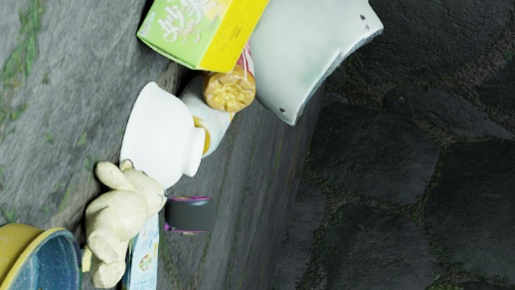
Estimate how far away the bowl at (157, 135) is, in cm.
92.5
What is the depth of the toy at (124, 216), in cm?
80.0
